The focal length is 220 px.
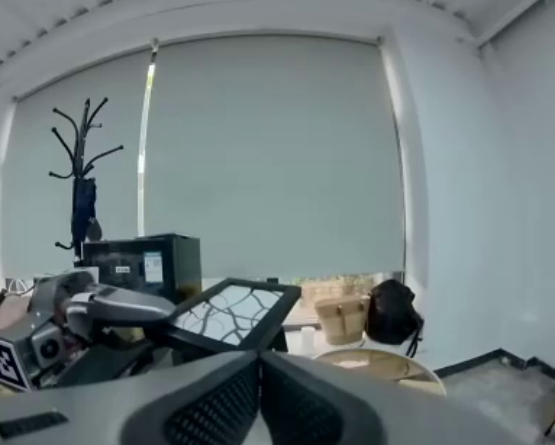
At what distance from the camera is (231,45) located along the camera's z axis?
4.363ft

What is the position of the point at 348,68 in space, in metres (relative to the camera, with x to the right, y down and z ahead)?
(0.516, -1.103, 1.390)

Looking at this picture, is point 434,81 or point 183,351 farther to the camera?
point 434,81

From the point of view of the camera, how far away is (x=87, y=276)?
17.7cm

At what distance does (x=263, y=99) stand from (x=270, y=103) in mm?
56

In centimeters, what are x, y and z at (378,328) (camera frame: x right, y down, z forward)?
(57.2, 57.7, 108.5)

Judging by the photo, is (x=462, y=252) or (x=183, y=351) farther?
(x=462, y=252)

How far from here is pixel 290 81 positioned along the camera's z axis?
134.5 centimetres

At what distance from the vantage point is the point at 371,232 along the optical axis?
1.330m

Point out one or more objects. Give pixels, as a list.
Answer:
- round table [384, 368]

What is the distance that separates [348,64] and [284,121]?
2.286 feet

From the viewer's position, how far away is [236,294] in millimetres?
226

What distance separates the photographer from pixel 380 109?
1.390 m

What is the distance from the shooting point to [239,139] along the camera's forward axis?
1292mm

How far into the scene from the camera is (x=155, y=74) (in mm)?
1273

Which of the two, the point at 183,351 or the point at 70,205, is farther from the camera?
the point at 70,205

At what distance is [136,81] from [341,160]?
153.7cm

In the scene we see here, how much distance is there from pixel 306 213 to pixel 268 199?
0.239m
